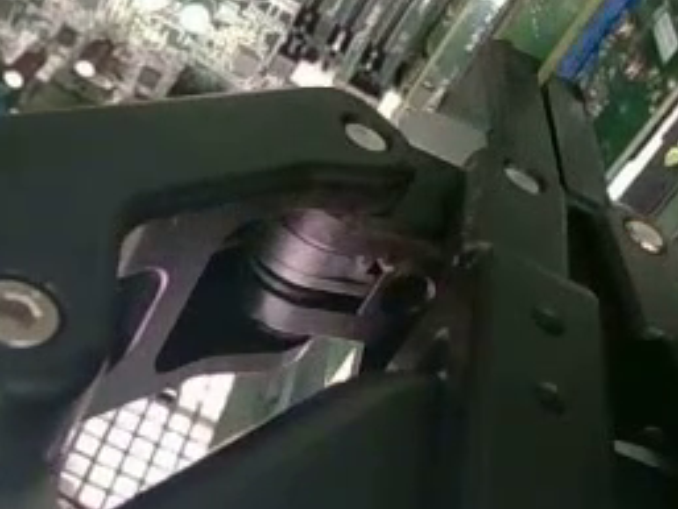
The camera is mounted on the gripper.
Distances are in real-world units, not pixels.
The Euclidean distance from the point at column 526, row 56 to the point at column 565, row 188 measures 4 centimetres.
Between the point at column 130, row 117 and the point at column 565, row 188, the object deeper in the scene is the point at column 565, row 188.
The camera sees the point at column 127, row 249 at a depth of 9 centimetres.
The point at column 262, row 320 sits 11 centimetres from the camera.
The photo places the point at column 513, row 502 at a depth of 7 centimetres.
